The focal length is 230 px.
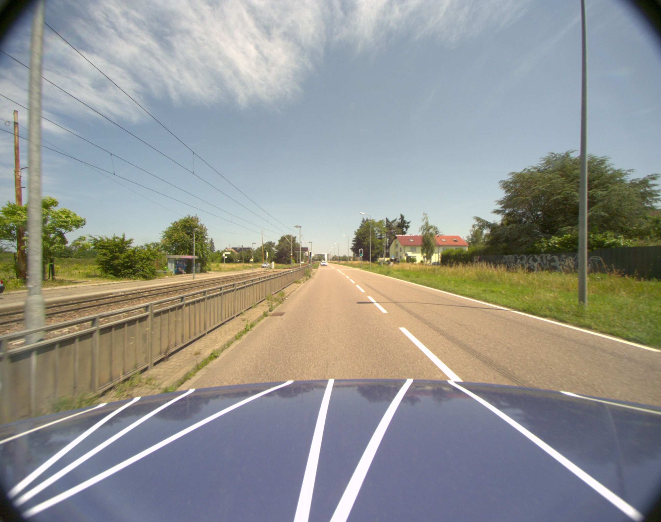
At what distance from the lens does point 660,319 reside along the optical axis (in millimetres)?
5011

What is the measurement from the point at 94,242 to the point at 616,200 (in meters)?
41.8

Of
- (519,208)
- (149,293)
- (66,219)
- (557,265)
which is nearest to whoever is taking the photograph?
(149,293)

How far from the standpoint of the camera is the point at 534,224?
2339cm

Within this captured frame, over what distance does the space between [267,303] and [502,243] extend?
1078 inches

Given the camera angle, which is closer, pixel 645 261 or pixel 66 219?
pixel 645 261

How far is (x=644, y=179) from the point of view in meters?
19.1

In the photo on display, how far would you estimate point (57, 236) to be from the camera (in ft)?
52.9

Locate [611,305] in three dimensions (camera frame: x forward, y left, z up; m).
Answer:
(6.63, -7.98, -1.21)

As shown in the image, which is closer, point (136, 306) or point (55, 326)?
point (55, 326)

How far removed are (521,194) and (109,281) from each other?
39.1 meters

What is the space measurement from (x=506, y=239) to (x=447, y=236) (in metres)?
55.5

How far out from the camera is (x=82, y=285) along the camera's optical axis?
17.6 metres

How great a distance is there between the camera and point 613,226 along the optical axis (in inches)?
748

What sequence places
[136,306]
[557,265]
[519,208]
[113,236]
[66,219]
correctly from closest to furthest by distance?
1. [136,306]
2. [66,219]
3. [557,265]
4. [113,236]
5. [519,208]

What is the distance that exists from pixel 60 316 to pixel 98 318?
111 cm

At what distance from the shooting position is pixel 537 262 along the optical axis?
66.9 feet

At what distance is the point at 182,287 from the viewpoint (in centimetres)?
1598

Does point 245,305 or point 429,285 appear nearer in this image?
point 245,305

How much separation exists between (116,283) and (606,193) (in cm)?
3826

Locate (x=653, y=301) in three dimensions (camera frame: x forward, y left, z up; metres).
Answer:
(7.12, -9.86, -1.16)

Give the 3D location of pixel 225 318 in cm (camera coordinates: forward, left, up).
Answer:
(558, 256, -131)

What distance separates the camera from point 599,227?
1908cm
